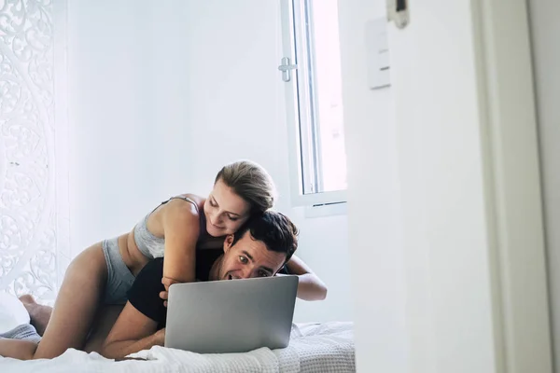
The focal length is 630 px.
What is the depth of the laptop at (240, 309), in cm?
145.0
